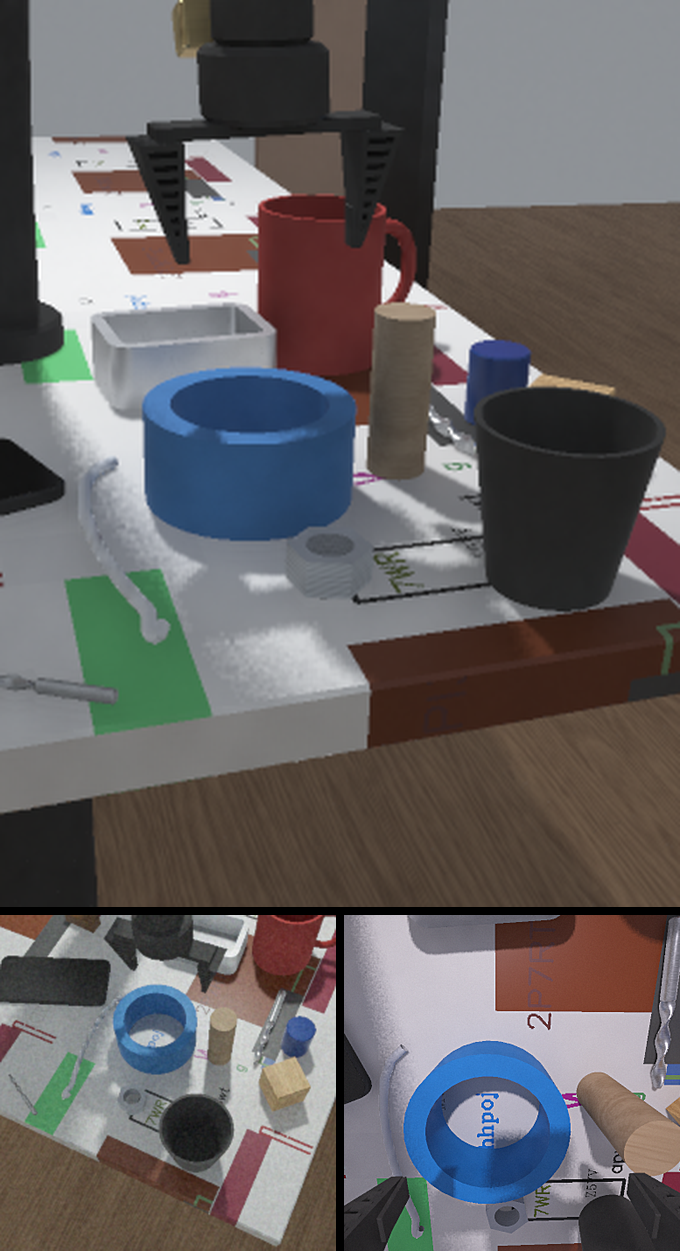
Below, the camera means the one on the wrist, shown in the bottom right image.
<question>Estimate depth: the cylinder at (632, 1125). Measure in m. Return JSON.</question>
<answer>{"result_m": 0.132}</answer>
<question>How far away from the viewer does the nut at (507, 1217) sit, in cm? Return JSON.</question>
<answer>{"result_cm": 23.7}</answer>
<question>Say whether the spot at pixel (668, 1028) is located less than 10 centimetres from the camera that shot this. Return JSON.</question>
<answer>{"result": false}</answer>
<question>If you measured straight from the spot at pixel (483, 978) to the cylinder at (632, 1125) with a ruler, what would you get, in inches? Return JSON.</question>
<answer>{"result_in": 5.1}</answer>
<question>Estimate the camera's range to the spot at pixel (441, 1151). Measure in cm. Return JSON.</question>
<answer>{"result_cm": 18.5}</answer>
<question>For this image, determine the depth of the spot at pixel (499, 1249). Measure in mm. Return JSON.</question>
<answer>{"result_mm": 257}</answer>
